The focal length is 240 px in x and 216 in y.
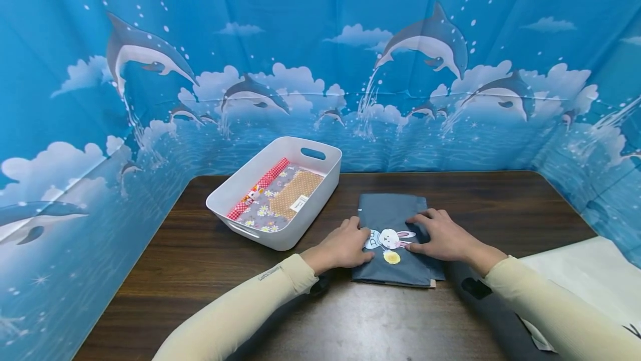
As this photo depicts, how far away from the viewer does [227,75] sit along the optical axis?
1.692 ft

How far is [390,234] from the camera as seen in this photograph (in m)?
0.536

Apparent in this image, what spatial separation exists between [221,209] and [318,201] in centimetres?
22.1

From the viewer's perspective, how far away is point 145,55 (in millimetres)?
480

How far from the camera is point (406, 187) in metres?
0.682

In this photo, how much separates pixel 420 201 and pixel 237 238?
0.454 metres

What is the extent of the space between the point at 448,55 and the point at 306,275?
528 mm

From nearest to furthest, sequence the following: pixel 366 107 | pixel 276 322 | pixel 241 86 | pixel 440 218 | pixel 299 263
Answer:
1. pixel 299 263
2. pixel 276 322
3. pixel 440 218
4. pixel 241 86
5. pixel 366 107

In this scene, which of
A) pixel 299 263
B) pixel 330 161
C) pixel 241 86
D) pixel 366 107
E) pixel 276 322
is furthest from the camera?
pixel 330 161

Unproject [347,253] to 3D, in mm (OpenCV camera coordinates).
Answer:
(33, 143, 409)

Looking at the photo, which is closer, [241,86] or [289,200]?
[241,86]

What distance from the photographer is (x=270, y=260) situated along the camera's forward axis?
517 mm

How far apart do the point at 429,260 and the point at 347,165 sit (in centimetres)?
36.4

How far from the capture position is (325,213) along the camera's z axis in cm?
59.6

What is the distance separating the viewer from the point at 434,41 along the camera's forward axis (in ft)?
1.519

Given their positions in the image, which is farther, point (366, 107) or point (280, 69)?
point (366, 107)

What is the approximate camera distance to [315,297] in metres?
0.457

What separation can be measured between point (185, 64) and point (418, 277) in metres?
0.670

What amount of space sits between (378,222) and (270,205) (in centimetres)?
26.8

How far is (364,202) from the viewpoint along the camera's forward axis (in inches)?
23.39

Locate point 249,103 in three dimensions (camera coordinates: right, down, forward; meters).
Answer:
(-0.189, -0.200, 0.574)

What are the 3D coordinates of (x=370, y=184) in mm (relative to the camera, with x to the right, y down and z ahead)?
(128, 20, 725)

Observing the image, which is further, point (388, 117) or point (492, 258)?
point (388, 117)
